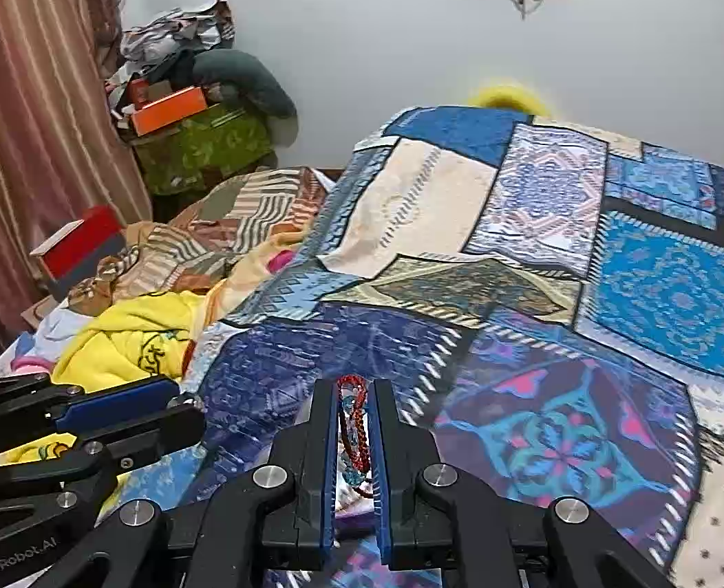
The depth of the surface at [519, 433] is 0.26 m.
Looking through the camera, the surface at [25, 367] is about 0.57 m away.
The distance between the lens and the surface at [76, 20] is 1.27 m.
The estimated distance from the surface at [25, 367] to the surface at [76, 20] is 1.65 m.
The surface at [311, 63] is at a depth of 1.49 m.
Between the surface at [57, 208] and the surface at [601, 397], the one that lies farther from the camera is the surface at [57, 208].
The surface at [479, 243] appears at a camera distance of 0.56 m.
